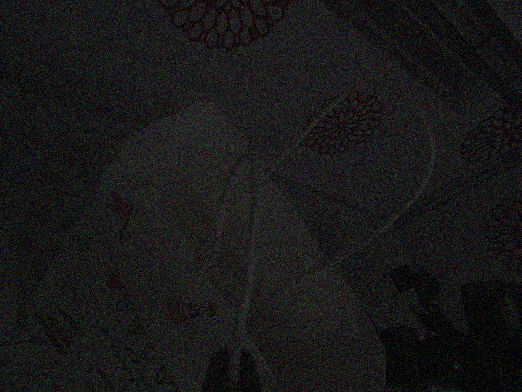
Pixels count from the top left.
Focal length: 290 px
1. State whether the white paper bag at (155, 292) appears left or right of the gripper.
Left
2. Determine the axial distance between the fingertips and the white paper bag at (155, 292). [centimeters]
About 5.7 cm
